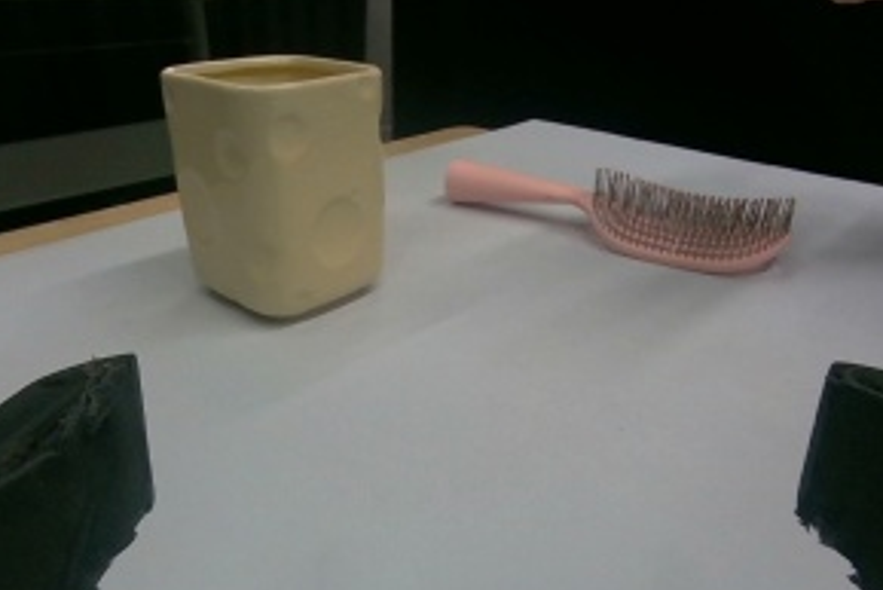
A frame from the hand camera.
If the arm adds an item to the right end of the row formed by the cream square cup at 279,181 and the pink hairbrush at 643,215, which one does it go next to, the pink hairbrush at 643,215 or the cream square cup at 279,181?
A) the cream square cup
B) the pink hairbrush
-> B
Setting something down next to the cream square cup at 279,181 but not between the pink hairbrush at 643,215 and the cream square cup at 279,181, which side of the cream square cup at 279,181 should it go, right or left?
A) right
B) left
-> B
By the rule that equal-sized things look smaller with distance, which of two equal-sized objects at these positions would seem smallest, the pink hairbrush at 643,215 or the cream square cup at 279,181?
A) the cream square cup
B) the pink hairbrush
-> B
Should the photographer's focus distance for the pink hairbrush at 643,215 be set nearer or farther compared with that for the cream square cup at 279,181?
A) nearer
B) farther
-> B
